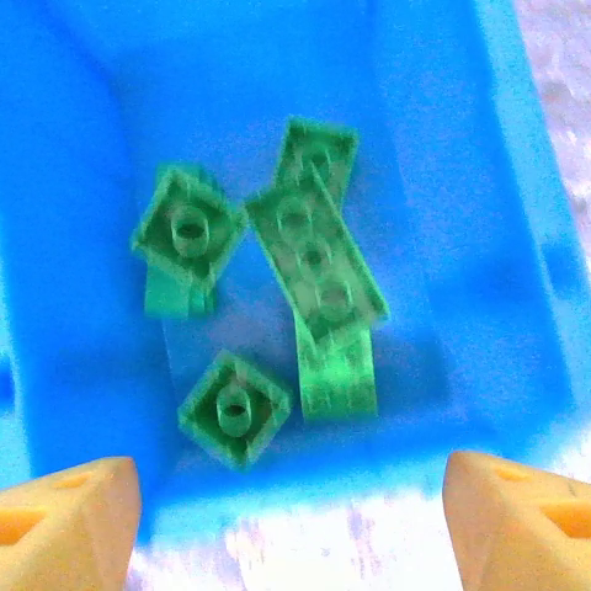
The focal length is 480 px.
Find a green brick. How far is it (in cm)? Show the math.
Pixel: (325, 277)
Opposite edges: (275, 185), (354, 337)
Span in pixels = sqrt((354 - 275)^2 + (337 - 185)^2) = 171 px
Actual span: about 6.4 cm
Depth = focal length * actual span / span in pixels = 480 * 6.4 / 171 = 18.0 cm
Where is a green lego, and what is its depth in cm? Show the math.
Pixel: (234, 409)
Opposite edges: (198, 384), (271, 438)
Span in pixels = sqrt((271 - 198)^2 + (438 - 384)^2) = 91 px
Actual span: about 3.5 cm
Depth = focal length * actual span / span in pixels = 480 * 3.5 / 91 = 18.5 cm
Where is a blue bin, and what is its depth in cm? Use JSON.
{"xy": [41, 111], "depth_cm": 16.0}
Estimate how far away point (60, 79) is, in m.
0.179
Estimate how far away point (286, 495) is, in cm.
16.6
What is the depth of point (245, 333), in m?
0.225
